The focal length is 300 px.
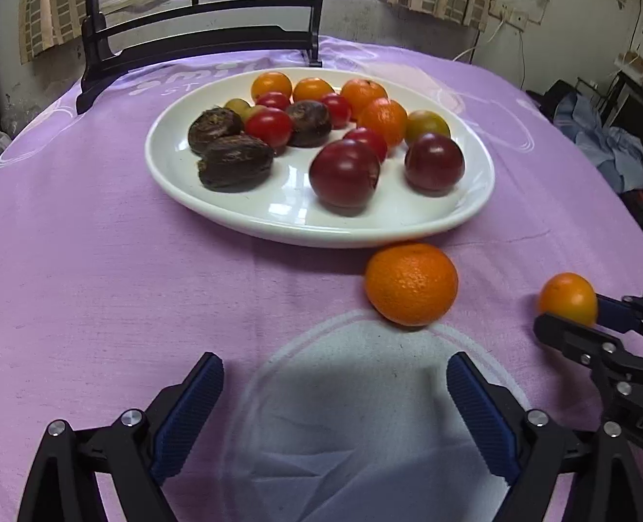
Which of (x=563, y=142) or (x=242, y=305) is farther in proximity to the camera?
(x=563, y=142)

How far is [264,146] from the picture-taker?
172mm

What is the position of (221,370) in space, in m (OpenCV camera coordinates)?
(-0.041, 0.044, 0.110)

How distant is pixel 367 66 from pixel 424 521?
18.72 inches

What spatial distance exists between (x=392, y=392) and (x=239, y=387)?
6.7 centimetres

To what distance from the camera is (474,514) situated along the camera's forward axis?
8.4cm

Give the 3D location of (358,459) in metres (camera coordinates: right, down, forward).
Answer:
(0.015, 0.081, 0.103)

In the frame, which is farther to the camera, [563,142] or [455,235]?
[563,142]

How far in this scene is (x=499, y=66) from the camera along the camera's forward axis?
861mm

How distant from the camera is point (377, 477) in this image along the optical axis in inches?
3.85

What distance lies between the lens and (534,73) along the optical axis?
0.85 m

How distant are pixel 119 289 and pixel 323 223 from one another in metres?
0.12

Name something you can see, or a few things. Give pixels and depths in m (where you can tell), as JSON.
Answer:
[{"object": "white oval plate", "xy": [222, 204]}, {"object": "yellow-green fruit", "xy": [428, 124], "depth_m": 0.205}]

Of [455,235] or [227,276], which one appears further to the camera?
[455,235]

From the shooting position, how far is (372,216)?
0.17 meters

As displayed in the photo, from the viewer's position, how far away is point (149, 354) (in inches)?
4.71

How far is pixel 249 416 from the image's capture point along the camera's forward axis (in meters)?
0.11

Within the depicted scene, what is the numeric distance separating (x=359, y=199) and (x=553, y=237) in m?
0.18
